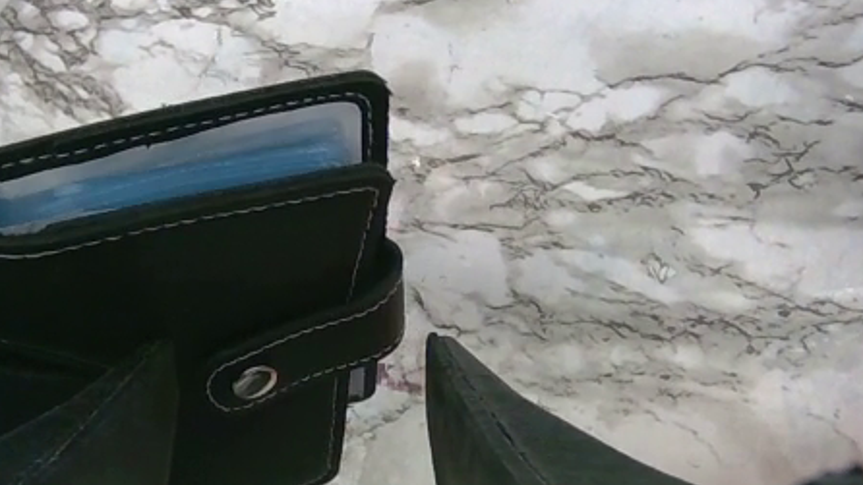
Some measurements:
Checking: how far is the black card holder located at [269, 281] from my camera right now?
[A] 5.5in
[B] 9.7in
A
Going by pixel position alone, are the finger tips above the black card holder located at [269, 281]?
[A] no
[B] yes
A
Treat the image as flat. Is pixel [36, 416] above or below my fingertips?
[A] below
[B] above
A
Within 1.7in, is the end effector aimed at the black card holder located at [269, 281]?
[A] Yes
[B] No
A
